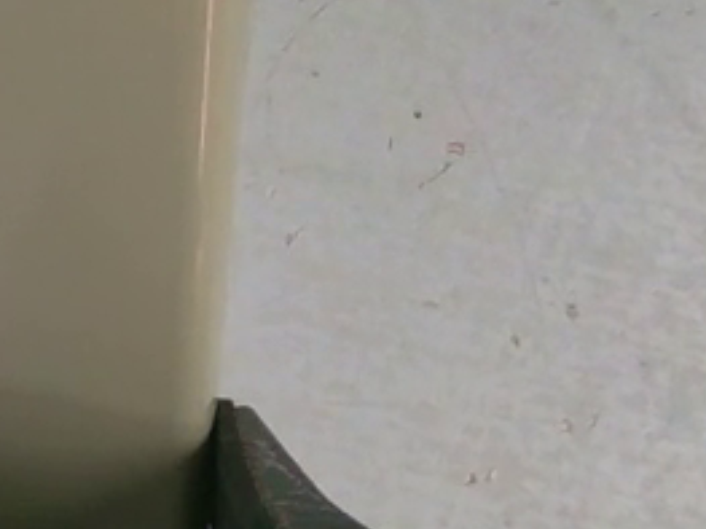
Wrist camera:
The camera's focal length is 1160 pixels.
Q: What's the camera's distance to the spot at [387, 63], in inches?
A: Looks like 8.0 inches.
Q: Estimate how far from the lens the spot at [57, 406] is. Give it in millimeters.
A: I'd estimate 123 millimeters.
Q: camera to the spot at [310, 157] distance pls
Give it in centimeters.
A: Close to 20.0 centimeters.
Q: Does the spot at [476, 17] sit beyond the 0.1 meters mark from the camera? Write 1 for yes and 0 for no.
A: 1
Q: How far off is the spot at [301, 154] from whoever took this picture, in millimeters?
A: It's roughly 200 millimeters from the lens.
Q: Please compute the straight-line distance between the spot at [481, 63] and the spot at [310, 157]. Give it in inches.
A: approx 1.3 inches
